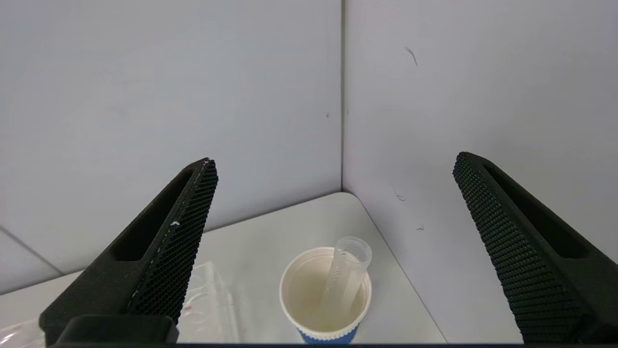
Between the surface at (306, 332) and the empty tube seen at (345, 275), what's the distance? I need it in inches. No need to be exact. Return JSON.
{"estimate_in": 2}

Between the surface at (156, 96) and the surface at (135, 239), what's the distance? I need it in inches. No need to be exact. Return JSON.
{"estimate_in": 10}

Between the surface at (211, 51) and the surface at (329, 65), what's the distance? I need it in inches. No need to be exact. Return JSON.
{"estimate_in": 5}

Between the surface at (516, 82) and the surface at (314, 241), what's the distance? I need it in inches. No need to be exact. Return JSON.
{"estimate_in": 12}

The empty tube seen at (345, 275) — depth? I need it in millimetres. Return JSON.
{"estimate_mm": 273}

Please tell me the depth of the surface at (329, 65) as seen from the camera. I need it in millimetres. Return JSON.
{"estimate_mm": 343}

